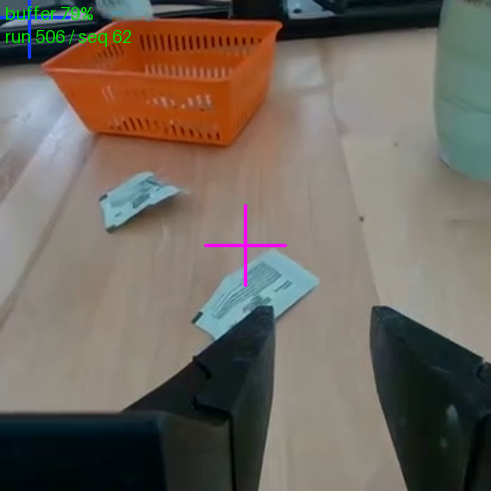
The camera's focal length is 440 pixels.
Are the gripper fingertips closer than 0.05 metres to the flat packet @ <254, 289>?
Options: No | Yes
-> No
